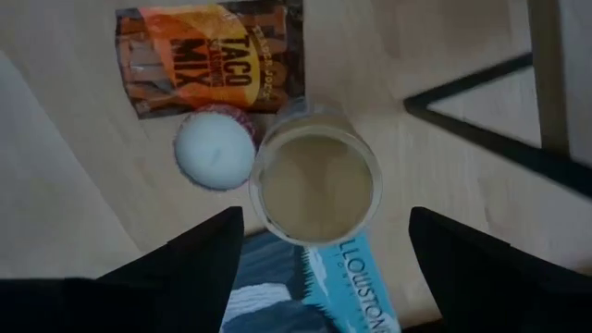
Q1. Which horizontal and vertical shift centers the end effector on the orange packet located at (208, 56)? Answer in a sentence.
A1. For the TCP to aim directly at the orange packet located at (208, 56), the required in-plane correction is 7.3 centimetres left and 5.5 centimetres up.

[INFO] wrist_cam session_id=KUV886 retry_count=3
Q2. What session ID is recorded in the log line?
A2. The recorded session ID is KUV886.

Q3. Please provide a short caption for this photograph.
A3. Taco mix packet and containers on a table

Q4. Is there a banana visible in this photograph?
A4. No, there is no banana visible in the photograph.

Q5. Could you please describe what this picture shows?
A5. The picture shows a dim view from above of a taco mix packet, a container with a round tan top, a smaller container with a white top, and a blue printed item on a pale wooden surface, with dark gripper fingers at the lower edge.

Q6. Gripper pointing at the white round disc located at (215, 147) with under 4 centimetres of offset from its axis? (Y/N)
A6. N

